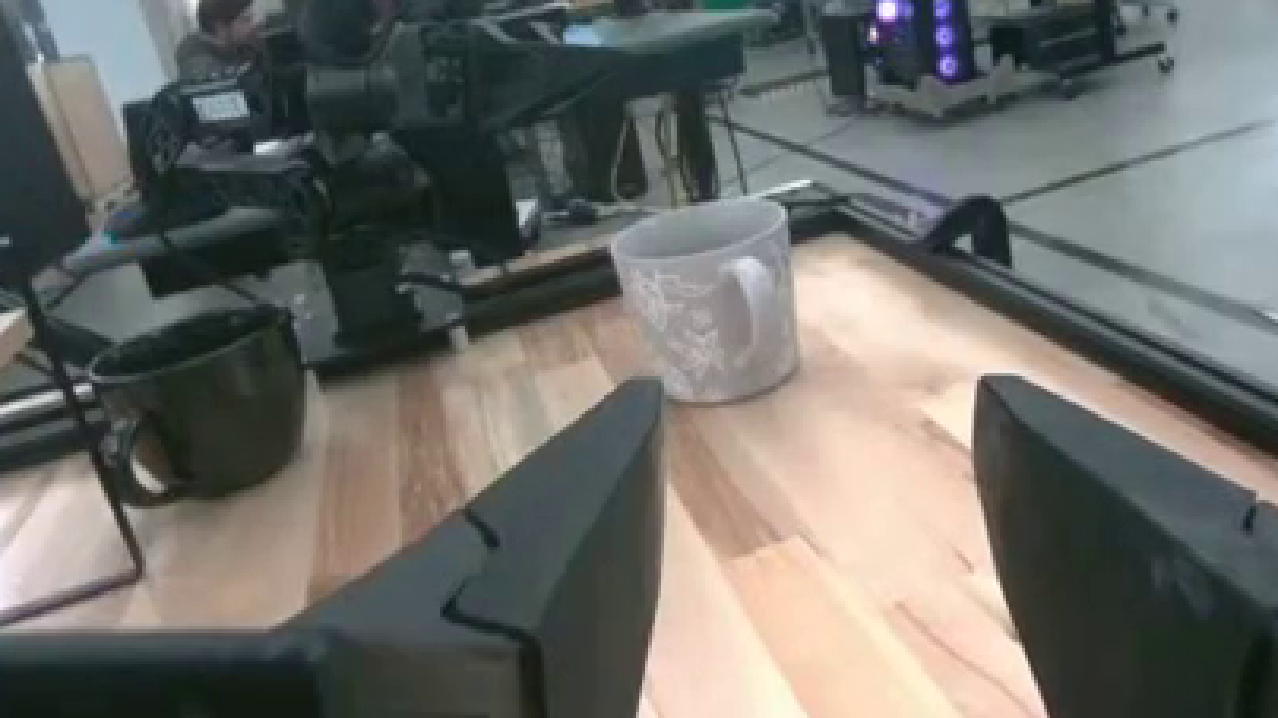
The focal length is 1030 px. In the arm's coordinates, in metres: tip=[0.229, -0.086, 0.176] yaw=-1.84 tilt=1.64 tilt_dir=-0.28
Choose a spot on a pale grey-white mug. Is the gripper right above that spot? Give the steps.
Pale grey-white mug: at (700, 260)
Spot straight below the gripper: below the picture
Offset right in the picture ≈ -0.038 m
Offset up in the picture ≈ 0.417 m
Picture right, in the arm's axes = (cos(yaw), sin(yaw)) = (cos(-1.84), sin(-1.84)) = (-0.266, -0.964)
Picture up, in the arm's axes = (-sin(yaw), cos(yaw)) = (0.964, -0.266)
Move = offset right * picture right + offset up * picture up = -0.038 * (-0.266, -0.964) + 0.417 * (0.964, -0.266) = (0.412, -0.074) m
Target = tip + move = (0.229, -0.086) + (0.412, -0.074) = (0.641, -0.160) m
Distance to move = sqrt(0.412^2 + (-0.074)^2) = 0.419 m
Lined up (within 0.02 m)? 0.419 >= 0.02, so no
